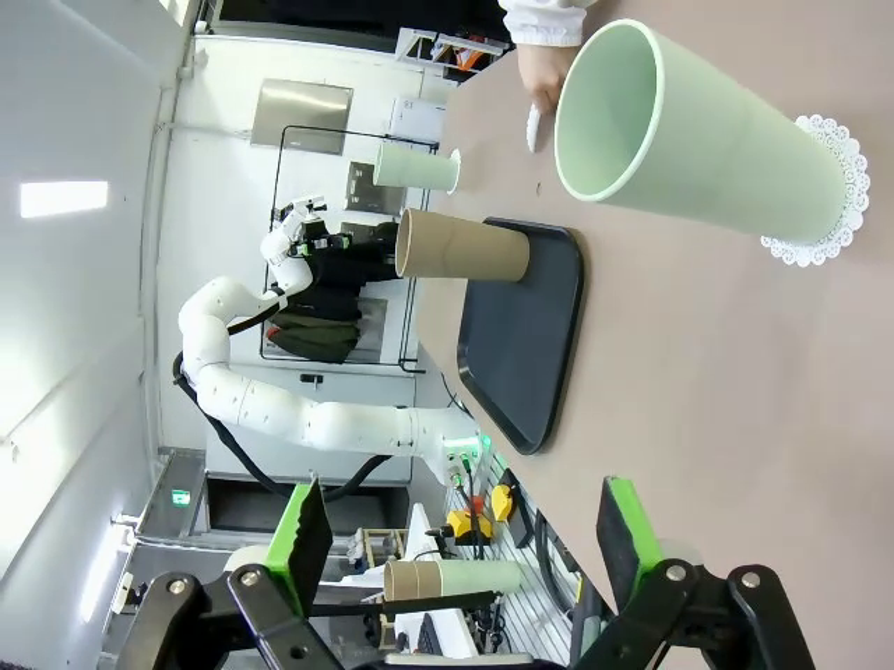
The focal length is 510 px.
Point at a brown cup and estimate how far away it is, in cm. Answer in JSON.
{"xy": [439, 244], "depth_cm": 58.3}
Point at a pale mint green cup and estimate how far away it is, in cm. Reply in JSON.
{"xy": [660, 133], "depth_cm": 16.7}
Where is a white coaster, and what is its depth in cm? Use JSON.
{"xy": [833, 136], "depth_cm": 22.1}
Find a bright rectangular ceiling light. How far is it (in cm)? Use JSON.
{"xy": [45, 198], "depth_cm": 188.8}
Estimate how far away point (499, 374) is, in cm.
69.9
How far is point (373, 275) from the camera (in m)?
4.143
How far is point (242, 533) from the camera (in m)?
4.839
